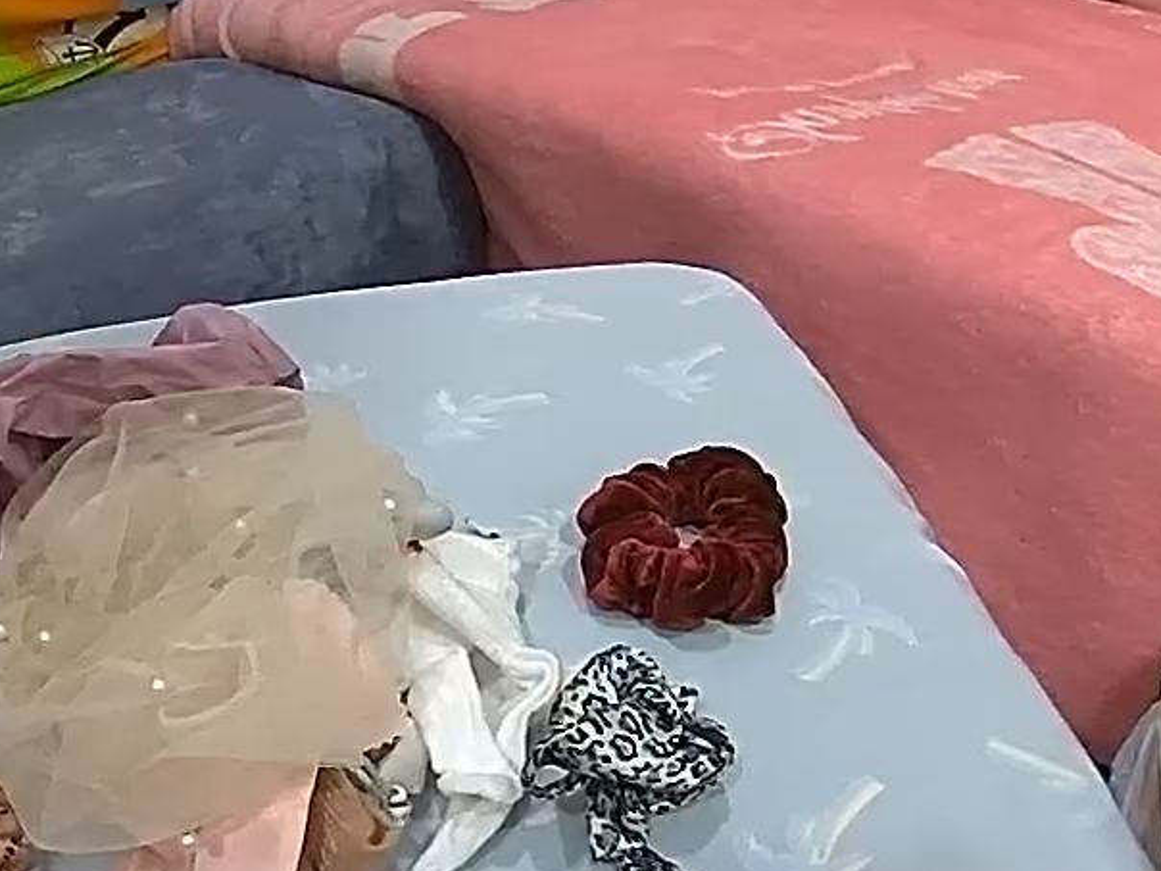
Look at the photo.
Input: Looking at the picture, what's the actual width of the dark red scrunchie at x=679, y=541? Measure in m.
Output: ~0.070 m
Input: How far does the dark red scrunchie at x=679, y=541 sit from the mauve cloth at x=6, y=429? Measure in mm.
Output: ~229 mm
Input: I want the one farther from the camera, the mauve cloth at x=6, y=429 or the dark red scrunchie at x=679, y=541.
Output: the dark red scrunchie
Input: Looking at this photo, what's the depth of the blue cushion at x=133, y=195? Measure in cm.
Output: ~78.7 cm
